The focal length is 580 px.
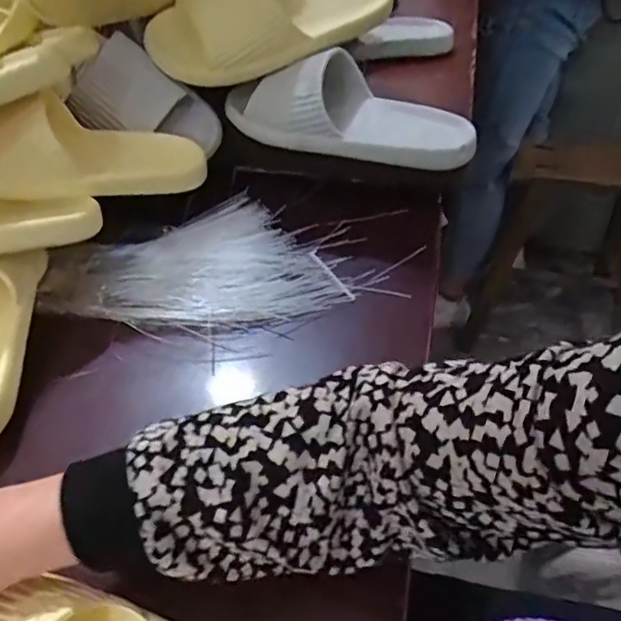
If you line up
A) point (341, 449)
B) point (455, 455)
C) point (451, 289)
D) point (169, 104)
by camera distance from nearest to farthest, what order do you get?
point (455, 455)
point (341, 449)
point (169, 104)
point (451, 289)

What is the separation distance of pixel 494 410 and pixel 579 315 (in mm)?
1533

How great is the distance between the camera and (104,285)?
53.7cm

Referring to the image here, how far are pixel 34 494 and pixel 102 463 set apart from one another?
40mm

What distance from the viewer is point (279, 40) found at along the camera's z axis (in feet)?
1.860

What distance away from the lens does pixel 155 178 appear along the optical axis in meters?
0.546

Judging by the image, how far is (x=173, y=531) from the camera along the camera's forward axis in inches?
12.17

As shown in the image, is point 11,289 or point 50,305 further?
point 50,305

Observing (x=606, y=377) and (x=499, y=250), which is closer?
(x=606, y=377)

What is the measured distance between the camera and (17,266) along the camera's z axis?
0.504 m

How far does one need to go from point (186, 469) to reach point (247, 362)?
0.200 metres

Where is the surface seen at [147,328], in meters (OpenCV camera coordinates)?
(-0.147, 0.017, 0.524)

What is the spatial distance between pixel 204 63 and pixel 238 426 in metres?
0.416

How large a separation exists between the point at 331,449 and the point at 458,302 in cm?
132.3

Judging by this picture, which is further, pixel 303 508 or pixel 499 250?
pixel 499 250

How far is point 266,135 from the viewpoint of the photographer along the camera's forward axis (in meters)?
0.604

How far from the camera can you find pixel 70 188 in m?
0.517

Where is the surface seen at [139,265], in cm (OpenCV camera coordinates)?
(-16.6, -4.4, 56.5)

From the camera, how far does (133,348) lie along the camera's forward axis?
20.10 inches

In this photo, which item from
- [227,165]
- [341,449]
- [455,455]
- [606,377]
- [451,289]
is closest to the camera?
[606,377]

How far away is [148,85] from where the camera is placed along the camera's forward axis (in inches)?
23.56

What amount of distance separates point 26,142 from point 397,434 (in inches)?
15.92

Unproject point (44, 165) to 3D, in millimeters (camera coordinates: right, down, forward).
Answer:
(-230, -126, 503)
